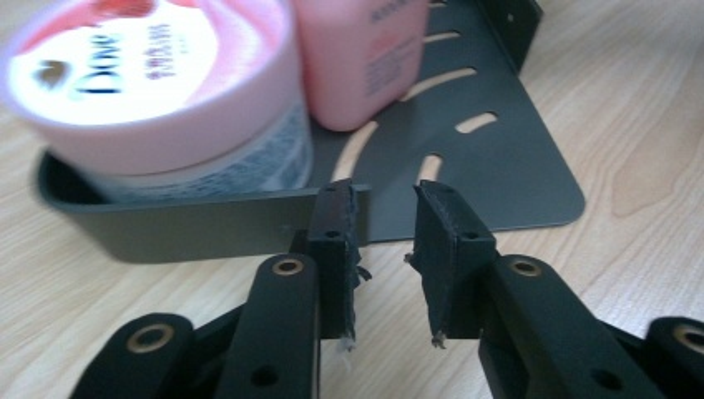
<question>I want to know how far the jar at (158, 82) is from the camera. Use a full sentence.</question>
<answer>From where the picture was taken, the jar at (158, 82) is about 10.7 centimeters away.</answer>
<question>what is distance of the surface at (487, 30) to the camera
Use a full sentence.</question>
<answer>The estimated depth of the surface at (487, 30) from the camera is 24.0 centimeters.</answer>
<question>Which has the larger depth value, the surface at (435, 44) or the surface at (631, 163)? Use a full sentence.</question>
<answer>Checking the surface at (435, 44) against the surface at (631, 163), the farther from the camera turns out to be the surface at (435, 44).</answer>
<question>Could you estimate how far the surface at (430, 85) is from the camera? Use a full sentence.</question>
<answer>The depth of the surface at (430, 85) is 21.1 centimeters.</answer>
